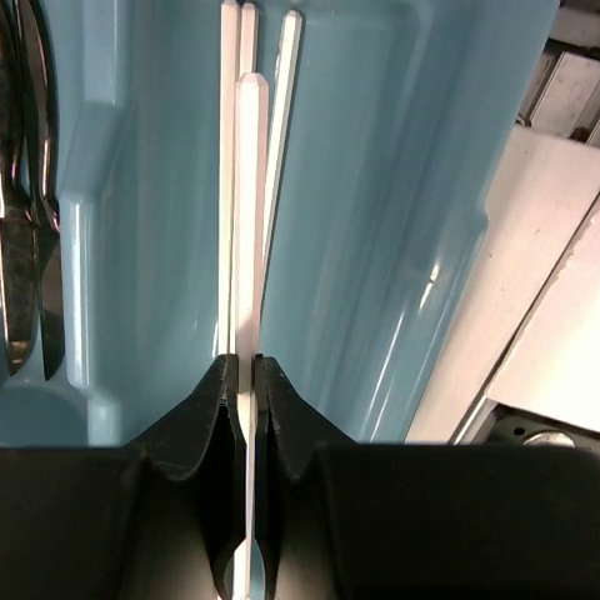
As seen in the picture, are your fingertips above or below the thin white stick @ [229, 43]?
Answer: The fingertips appear below the thin white stick @ [229, 43] in the picture.
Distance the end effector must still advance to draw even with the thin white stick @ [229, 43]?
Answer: 13 cm ahead.
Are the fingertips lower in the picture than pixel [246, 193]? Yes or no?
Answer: Yes.
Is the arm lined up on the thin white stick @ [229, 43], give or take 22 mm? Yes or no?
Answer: No.
